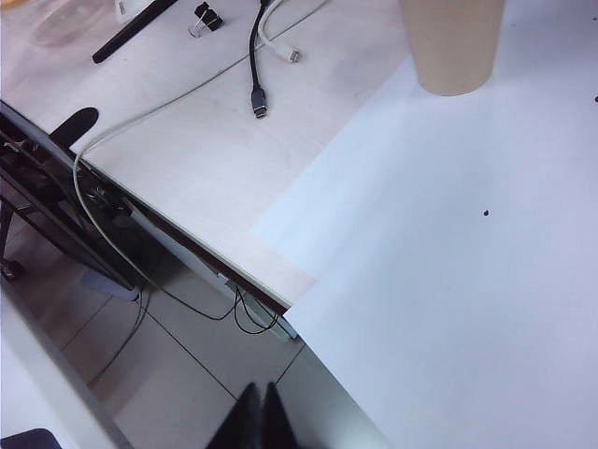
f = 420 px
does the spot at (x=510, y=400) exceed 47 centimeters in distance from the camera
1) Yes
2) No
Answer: 2) No
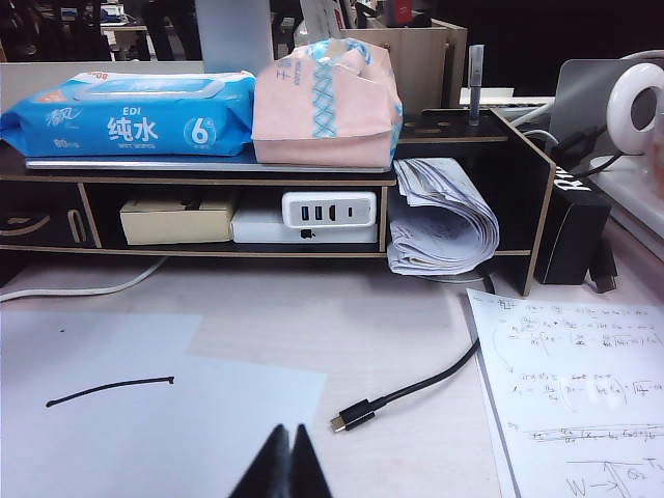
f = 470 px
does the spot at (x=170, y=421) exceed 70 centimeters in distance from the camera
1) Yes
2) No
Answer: 2) No
